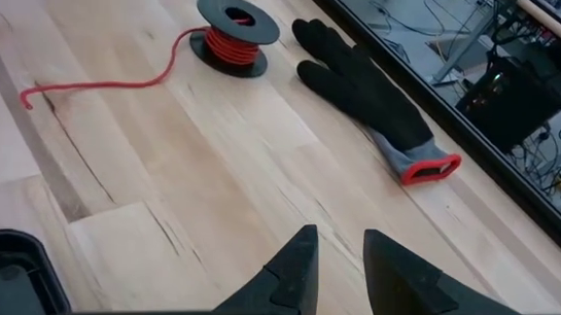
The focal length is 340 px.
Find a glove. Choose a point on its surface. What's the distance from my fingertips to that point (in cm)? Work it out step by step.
Where the fingertips would meet: at (343, 240), depth: about 10.9 cm
Glove: at (366, 90), depth: about 32.0 cm
Forward = object depth - fingertip depth = 32.0 - 10.9 = 21.1 cm
Right of the fingertips: about 4.3 cm
Down from the fingertips: about -10.8 cm
Total distance = sqrt(forward^2 + right^2 + down^2) = sqrt(21.1^2 + 4.3^2 + (-10.8)^2) = 24.1 cm
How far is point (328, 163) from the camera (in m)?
0.258
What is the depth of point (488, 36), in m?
2.266
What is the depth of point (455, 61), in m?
2.533
